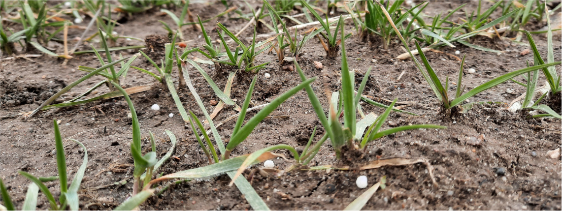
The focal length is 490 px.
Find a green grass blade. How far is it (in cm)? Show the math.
Location: (347, 91)
Edge pixels: (340, 16), (351, 134)
Size in the image = √((351 − 340)² + (134 − 16)²) = 119 px
Physical size ≈ 4.8 cm
Depth = focal length × physical size ÷ size in the image = 490 × 4.8 ÷ 119 = 19.8 cm
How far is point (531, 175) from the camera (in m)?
0.21
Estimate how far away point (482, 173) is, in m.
0.21
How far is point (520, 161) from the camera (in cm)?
22.4
